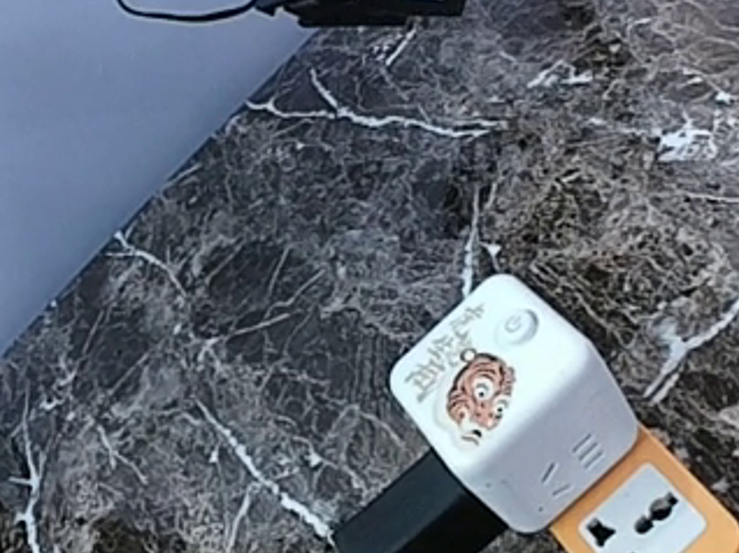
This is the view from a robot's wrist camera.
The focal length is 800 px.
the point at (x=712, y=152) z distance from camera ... 36.3 cm
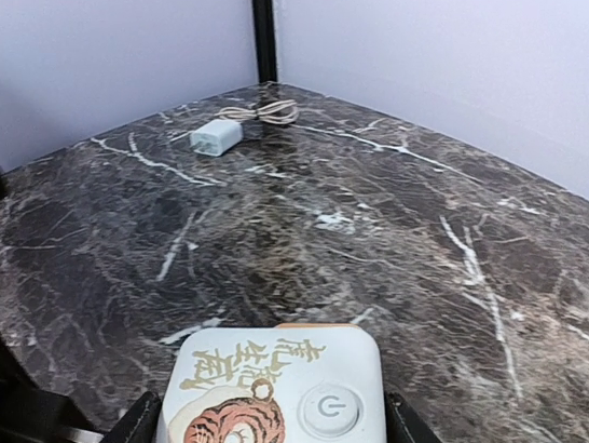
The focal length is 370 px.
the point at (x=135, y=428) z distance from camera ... 7.4 cm
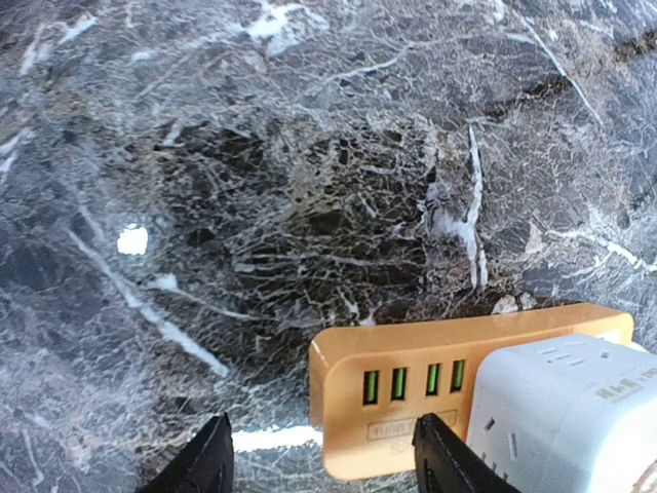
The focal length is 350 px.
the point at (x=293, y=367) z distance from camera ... 13.1 cm
